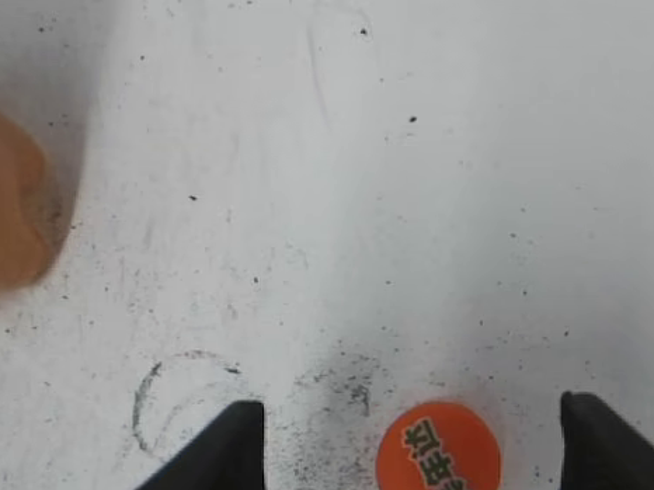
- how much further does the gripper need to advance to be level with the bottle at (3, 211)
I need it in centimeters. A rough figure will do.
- 5 centimeters
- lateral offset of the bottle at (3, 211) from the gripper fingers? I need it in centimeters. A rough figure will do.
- left: 9 centimeters
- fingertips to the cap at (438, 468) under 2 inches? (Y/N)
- Y
